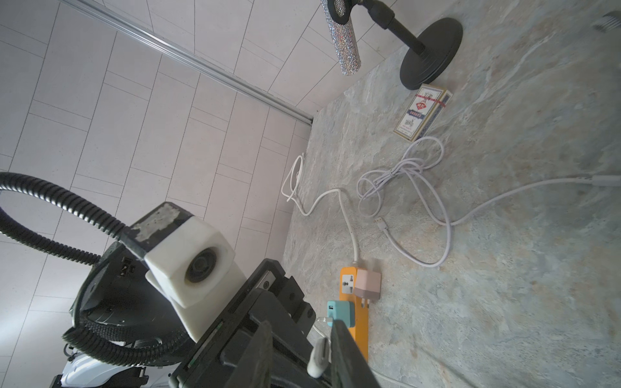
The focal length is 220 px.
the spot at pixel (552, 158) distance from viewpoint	23.9 cm.
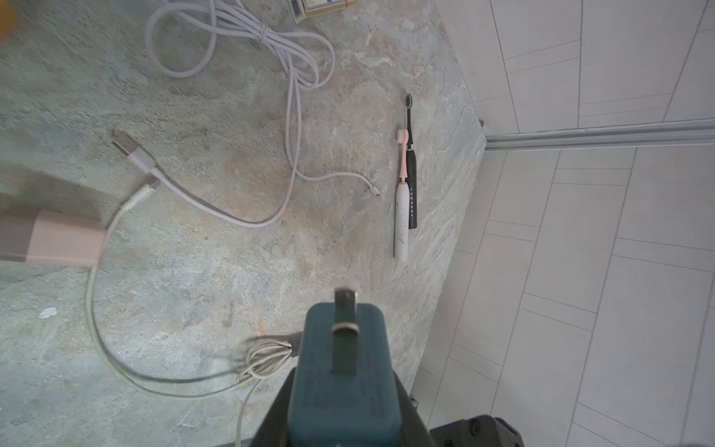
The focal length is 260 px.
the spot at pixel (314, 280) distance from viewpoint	35.3 cm.
